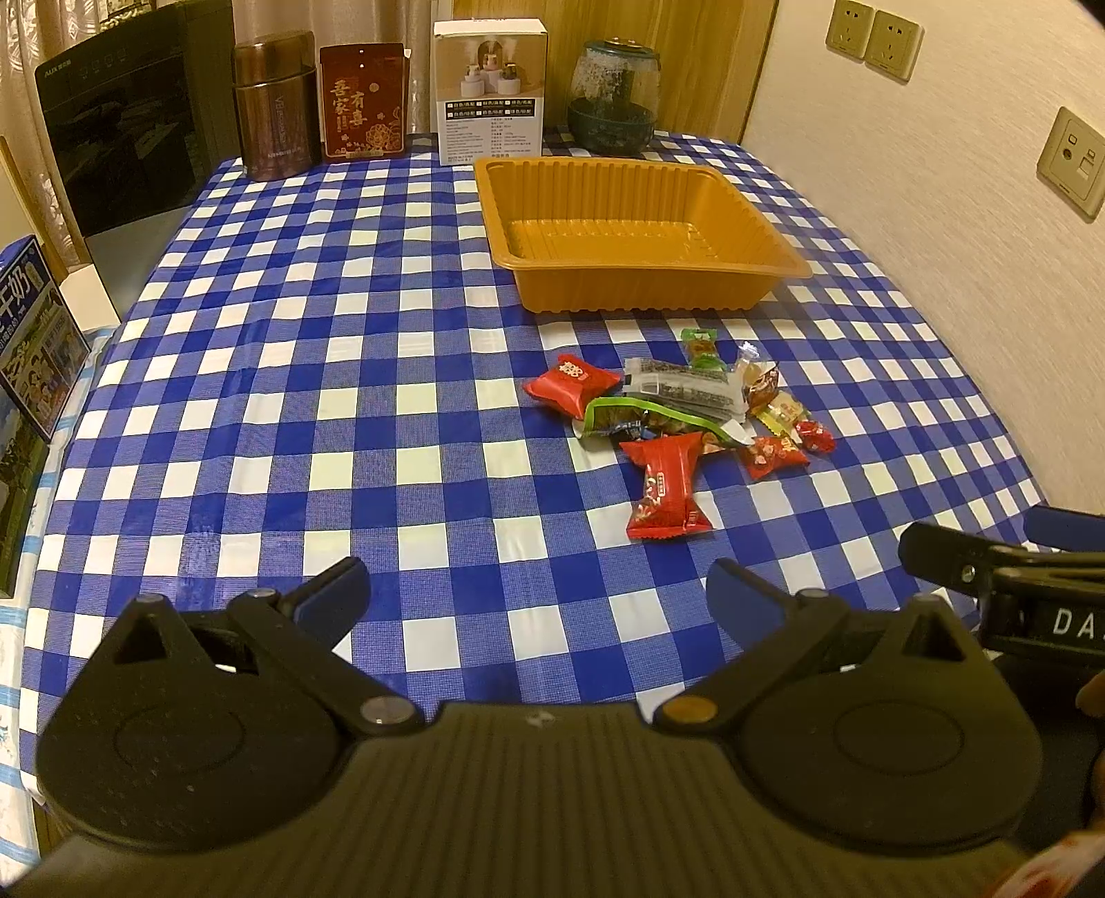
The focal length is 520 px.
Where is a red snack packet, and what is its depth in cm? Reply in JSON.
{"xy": [665, 512], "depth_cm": 28.1}
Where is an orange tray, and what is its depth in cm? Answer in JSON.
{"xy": [585, 232], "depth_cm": 50.1}
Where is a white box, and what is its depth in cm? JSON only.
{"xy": [489, 63], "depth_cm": 48.9}
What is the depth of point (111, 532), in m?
0.245
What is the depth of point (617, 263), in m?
0.356
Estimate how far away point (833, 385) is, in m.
0.391
